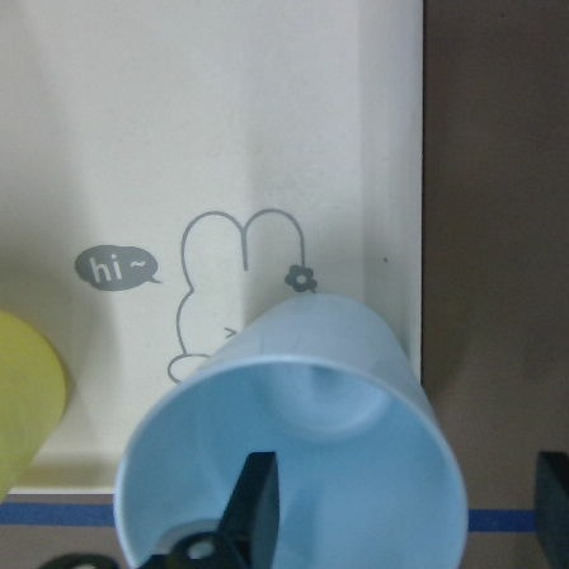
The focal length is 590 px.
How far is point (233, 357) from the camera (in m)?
0.13
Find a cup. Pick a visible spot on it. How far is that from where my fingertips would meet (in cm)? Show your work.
Where the fingertips would meet: pixel (414, 477), depth: about 16.0 cm
Cup: pixel (313, 385), depth: about 20.9 cm
Ahead = object depth - fingertip depth = 20.9 - 16.0 = 4.9 cm
Right of the fingertips: about -3.2 cm
Down from the fingertips: about -1.5 cm
Total distance = sqrt(ahead^2 + right^2 + down^2) = sqrt(4.9^2 + (-3.2)^2 + (-1.5)^2) = 6.0 cm
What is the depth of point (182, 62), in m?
0.18
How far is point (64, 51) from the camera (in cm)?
18.5
